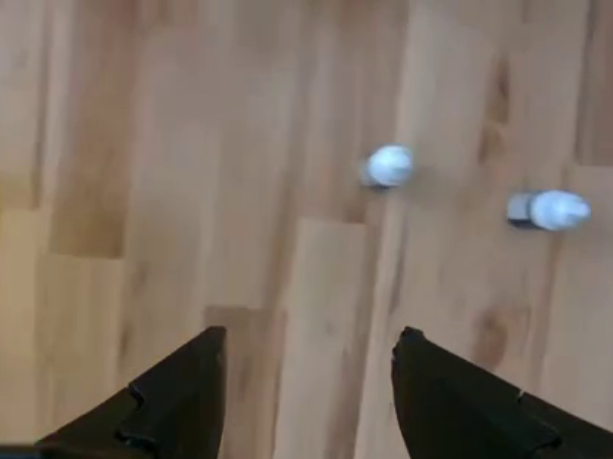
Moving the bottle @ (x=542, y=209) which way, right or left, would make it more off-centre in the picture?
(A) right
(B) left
A
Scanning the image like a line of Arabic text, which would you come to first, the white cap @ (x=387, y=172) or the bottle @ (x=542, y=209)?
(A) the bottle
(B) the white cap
A
